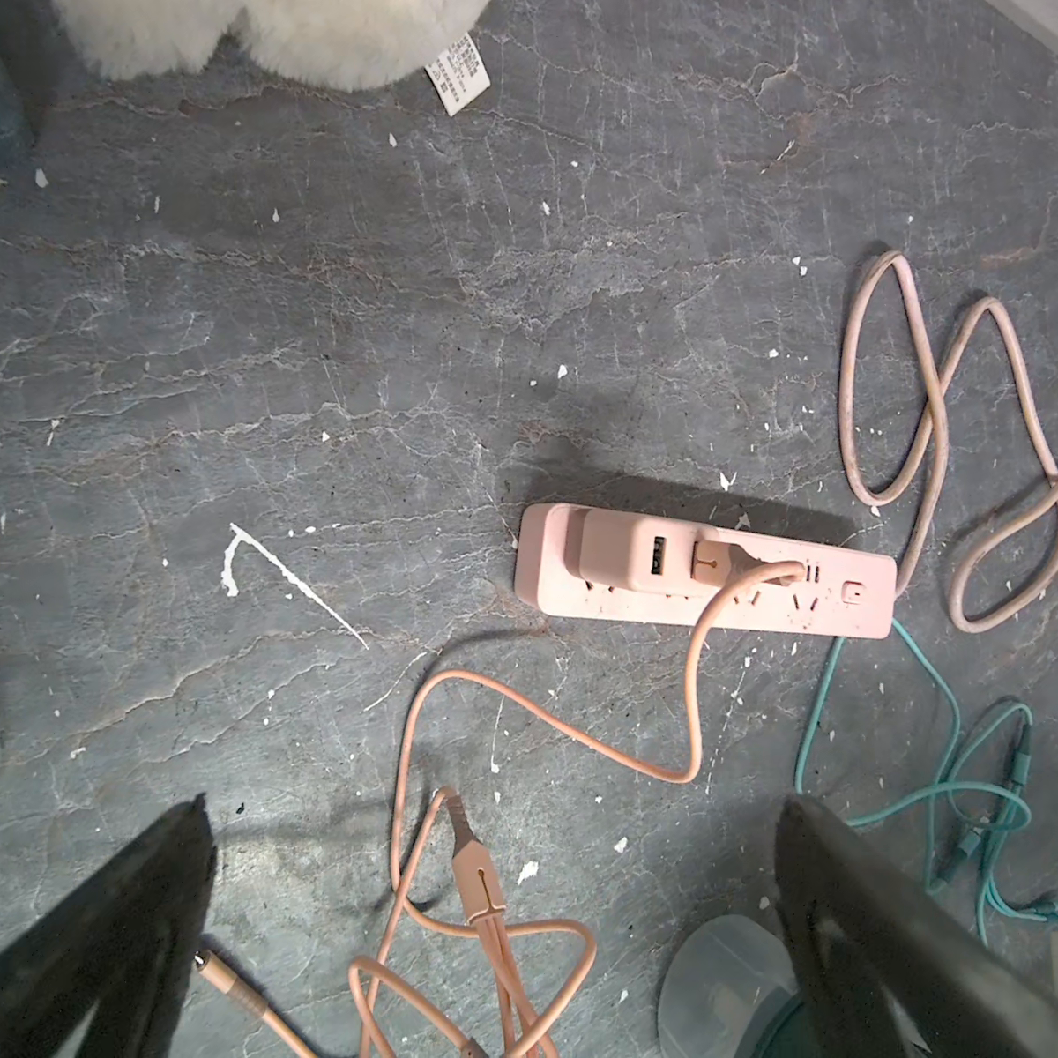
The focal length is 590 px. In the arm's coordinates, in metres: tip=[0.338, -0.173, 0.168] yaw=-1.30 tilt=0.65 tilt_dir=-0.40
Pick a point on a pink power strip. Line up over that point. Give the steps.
Pink power strip: pixel (579, 545)
Where the gripper would land: (329, 652)
Gap right in the picture ≈ 0.092 m
Gap up in the picture ≈ 0.039 m
Picture right, in the arm's axes = (cos(yaw), sin(yaw)) = (cos(-1.30), sin(-1.30)) = (0.267, -0.964)
Picture up, in the arm's axes = (-sin(yaw), cos(yaw)) = (0.964, 0.267)
Move = gap right × picture right + gap up × picture up = 0.092 × (0.267, -0.964) + 0.039 × (0.964, 0.267) = (0.062, -0.078) m
Target = tip + move = (0.338, -0.173) + (0.062, -0.078) = (0.400, -0.251) m
Length of the move = √(0.062² + (-0.078)²) = 0.100 m
Already lined up (within 0.02 m)? 0.100 ≥ 0.02, so no
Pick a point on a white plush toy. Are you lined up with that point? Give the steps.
White plush toy: pixel (321, 41)
Where the gripper would land: (329, 652)
Gap right in the picture ≈ -0.009 m
Gap up in the picture ≈ 0.205 m
Picture right, in the arm's axes = (cos(yaw), sin(yaw)) = (cos(-1.30), sin(-1.30)) = (0.267, -0.964)
Picture up, in the arm's axes = (-sin(yaw), cos(yaw)) = (0.964, 0.267)
Move = gap right × picture right + gap up × picture up = -0.009 × (0.267, -0.964) + 0.205 × (0.964, 0.267) = (0.195, 0.063) m
Target = tip + move = (0.338, -0.173) + (0.195, 0.063) = (0.533, -0.110) m
Length of the move = √(0.195² + 0.063²) = 0.205 m
Lined up (within 0.02 m)? 0.205 ≥ 0.02, so no
